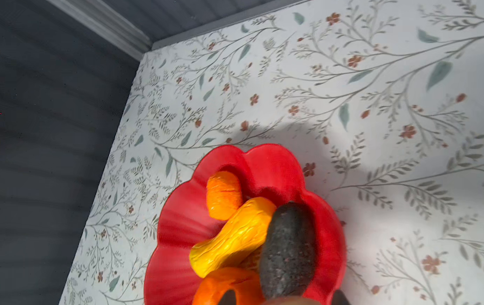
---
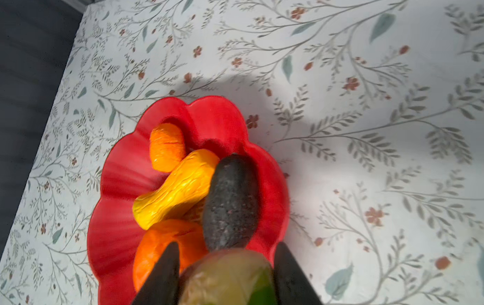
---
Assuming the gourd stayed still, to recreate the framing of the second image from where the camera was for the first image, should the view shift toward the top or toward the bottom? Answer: toward the bottom
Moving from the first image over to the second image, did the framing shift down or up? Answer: down
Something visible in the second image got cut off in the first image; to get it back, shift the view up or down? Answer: down
